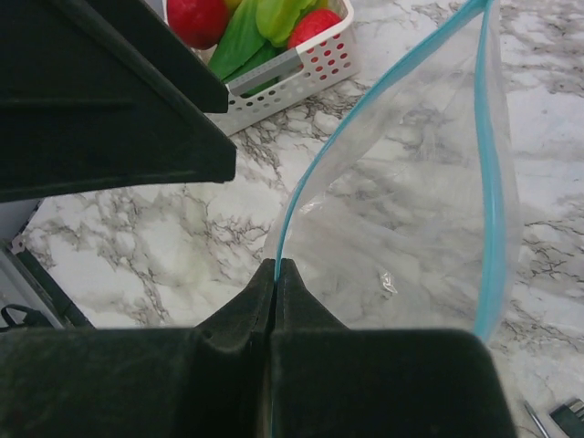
1. what is distance of the spot at (564, 283) to the camera
11.2 inches.
2. Which of these is closer to the viewer: the spot at (484, 272) or the spot at (396, 144)?
The spot at (484, 272).
3. depth of the spot at (205, 303)
15.9 inches.
4. Depth to the spot at (388, 62), please.
16.0 inches.
5. Estimate how far from the lens the spot at (18, 66) is.
3.2 inches.
